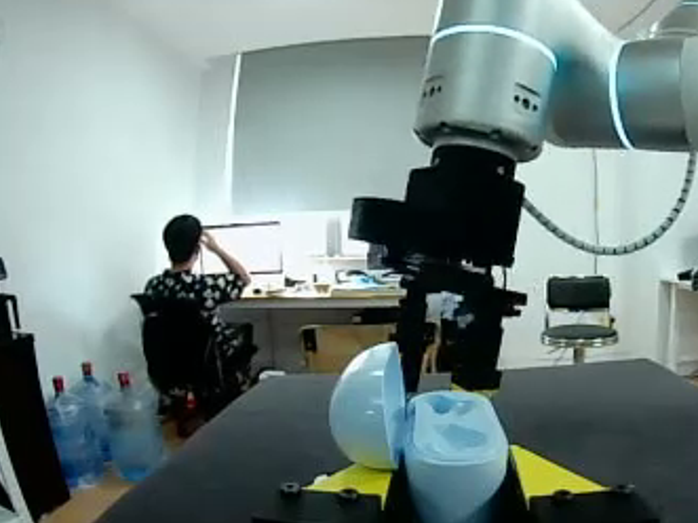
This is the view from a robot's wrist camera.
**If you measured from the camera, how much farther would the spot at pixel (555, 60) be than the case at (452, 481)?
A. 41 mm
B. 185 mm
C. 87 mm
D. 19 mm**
B

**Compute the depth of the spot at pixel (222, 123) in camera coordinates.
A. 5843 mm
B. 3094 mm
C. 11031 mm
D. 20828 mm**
B

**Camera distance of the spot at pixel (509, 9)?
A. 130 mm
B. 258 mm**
B

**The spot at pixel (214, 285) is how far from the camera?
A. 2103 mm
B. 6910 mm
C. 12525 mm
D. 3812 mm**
A

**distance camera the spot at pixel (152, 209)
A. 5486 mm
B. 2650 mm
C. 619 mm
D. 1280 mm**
B

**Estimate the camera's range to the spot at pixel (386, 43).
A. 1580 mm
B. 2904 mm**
B

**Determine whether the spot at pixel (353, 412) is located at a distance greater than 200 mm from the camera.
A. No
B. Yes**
A

